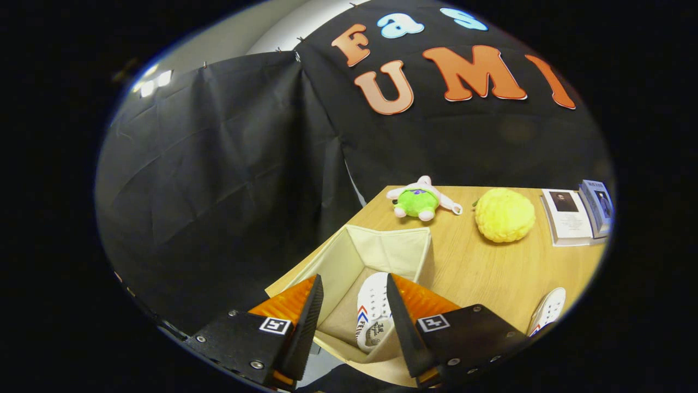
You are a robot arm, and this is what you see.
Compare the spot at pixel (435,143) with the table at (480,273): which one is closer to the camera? table at (480,273)
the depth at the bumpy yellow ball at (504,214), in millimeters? 293
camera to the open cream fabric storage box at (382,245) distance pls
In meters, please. 0.330
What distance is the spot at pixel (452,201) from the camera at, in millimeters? 576
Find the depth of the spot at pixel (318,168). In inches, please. 40.2
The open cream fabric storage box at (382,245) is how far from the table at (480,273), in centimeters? 24.0
